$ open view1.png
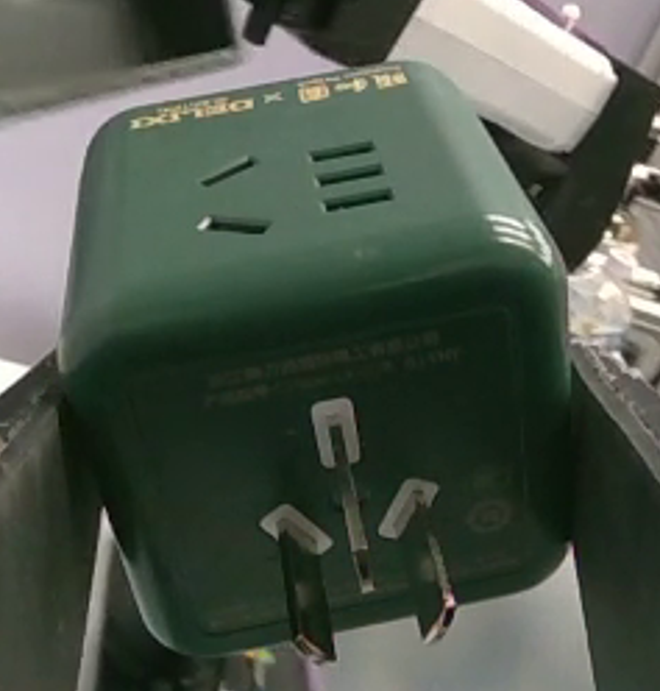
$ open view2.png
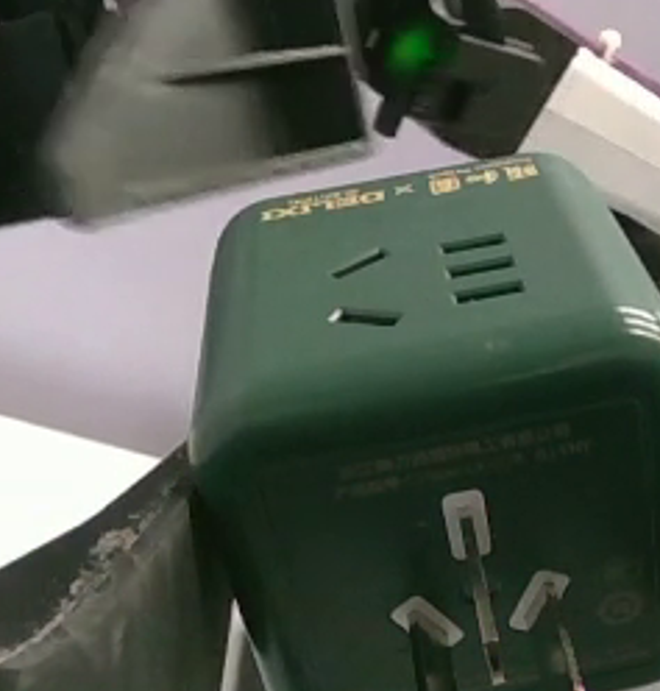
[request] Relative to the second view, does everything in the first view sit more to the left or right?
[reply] Left.
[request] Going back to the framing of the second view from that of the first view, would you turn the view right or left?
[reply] Left.
